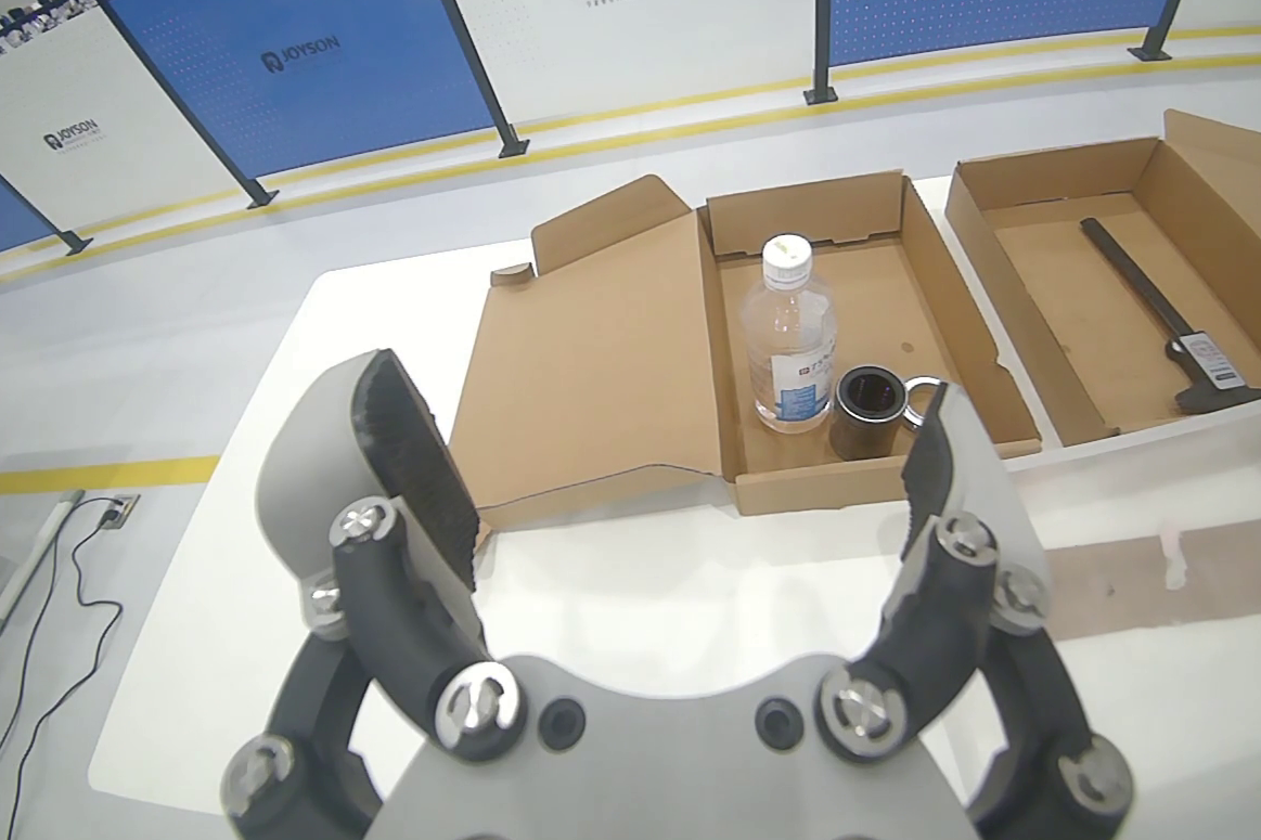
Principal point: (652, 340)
Give me the signed offset of the bottle from the camera along each of the axes x right, y up, z forward, in cm. -> [7.7, 3.0, 33.9]
